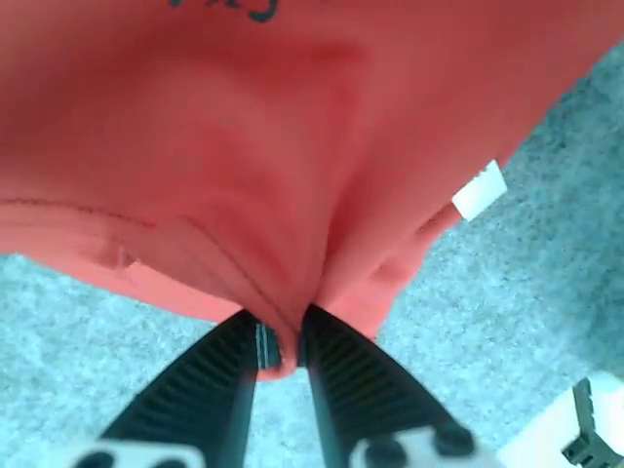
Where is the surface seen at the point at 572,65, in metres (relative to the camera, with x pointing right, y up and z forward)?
(0.084, 0.054, 0.141)

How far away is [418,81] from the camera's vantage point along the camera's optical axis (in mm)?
129

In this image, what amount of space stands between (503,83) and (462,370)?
121 mm

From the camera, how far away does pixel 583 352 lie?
0.660 ft

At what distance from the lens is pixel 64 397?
158mm

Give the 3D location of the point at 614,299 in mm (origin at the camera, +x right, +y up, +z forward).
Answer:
(133, -28, 192)

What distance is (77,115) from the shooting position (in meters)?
0.110

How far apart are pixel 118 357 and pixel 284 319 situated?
6.8 centimetres

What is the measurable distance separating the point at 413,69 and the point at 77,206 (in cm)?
10.2

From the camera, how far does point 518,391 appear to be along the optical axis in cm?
20.4

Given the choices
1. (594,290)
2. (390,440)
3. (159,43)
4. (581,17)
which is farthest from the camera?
(594,290)

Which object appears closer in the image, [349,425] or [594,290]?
[349,425]

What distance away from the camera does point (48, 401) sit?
0.157 meters

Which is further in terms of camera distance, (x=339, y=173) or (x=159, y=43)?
(x=339, y=173)

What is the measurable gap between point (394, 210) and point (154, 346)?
9.6cm

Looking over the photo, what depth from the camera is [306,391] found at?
0.594 ft

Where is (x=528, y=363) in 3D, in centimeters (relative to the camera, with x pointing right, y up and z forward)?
(9.8, -5.8, 19.8)

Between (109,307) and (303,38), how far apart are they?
10.3 centimetres

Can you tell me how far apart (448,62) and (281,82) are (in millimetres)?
49

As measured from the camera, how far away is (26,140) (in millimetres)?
111

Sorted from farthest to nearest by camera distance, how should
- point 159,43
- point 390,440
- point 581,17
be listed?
point 581,17, point 159,43, point 390,440

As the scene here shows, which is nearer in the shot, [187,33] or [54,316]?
[187,33]

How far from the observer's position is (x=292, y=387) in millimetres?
179
